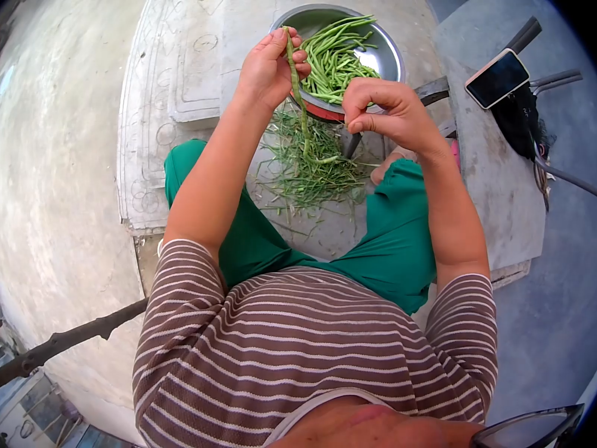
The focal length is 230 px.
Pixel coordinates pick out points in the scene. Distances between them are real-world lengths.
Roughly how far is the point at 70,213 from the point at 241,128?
232.2cm

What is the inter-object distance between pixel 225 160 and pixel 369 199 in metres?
0.466

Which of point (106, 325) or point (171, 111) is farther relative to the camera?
point (171, 111)

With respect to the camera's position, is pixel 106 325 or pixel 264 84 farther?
pixel 106 325

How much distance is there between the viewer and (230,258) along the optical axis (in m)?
0.409

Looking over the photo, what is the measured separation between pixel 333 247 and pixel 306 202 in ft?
0.665

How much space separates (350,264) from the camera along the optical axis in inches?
18.86

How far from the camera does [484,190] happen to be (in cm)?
37.8

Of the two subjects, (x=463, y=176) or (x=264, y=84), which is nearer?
(x=264, y=84)

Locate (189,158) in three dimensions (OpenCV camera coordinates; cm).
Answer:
(-16.3, -10.1, 31.2)

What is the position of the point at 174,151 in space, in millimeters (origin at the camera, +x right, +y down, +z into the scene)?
(-198, -119, 321)

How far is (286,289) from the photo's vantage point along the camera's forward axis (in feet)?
0.983

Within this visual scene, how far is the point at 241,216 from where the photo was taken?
42.6 cm

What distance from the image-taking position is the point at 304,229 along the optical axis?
0.876 metres

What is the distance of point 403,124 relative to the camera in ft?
0.682

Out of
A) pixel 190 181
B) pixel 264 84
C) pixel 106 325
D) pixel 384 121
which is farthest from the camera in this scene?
pixel 106 325

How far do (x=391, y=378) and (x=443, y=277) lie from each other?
203mm

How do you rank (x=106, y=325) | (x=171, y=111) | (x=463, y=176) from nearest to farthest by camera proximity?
(x=463, y=176) → (x=106, y=325) → (x=171, y=111)

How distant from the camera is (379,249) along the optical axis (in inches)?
17.22

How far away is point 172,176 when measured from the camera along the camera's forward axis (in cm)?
32.2

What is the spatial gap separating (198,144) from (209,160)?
0.073 m

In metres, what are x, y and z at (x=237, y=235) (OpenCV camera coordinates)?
(-0.113, 0.020, 0.418)

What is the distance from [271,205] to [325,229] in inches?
8.95
